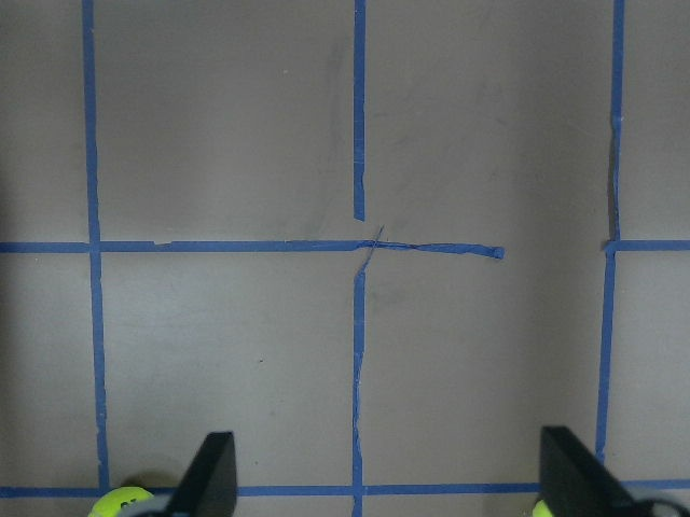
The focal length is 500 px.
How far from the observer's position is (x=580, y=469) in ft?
0.393

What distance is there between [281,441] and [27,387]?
244mm

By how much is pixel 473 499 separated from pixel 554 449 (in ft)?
1.310

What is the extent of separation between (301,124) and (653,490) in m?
0.491

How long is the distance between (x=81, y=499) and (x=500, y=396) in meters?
0.412

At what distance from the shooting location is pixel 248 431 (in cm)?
47.5

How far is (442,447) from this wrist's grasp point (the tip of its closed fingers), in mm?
351

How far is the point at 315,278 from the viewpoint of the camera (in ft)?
1.528

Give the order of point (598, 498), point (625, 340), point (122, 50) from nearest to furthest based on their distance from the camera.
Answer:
point (598, 498) < point (122, 50) < point (625, 340)

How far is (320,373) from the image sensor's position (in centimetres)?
47.2

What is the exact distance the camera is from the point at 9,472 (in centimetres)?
47.2

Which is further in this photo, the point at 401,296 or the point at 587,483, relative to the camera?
the point at 401,296

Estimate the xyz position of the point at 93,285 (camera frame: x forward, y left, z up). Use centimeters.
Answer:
(46.1, 23.4, -2.3)

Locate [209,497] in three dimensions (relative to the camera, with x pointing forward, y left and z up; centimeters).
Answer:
(11.9, 3.2, -5.6)

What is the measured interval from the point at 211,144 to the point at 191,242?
0.301 feet

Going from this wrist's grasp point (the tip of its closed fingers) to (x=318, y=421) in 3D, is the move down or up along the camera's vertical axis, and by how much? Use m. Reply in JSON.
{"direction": "down", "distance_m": 0.095}

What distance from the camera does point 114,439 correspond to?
0.472 metres

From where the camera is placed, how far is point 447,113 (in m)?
0.457

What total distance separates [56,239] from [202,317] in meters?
0.150

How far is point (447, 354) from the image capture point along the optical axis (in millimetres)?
474

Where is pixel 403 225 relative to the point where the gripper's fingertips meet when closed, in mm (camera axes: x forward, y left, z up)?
(304, -41, 90)

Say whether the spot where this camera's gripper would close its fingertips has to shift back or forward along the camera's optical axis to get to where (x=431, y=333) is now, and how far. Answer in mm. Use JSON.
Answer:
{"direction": "forward", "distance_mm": 311}

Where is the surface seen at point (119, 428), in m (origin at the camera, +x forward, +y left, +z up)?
(0.472, 0.215, -0.158)

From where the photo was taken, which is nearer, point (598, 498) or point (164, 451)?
point (598, 498)

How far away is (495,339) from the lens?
1.553 ft

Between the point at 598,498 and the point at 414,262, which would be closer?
the point at 598,498

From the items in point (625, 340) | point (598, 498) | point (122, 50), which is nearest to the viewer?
point (598, 498)
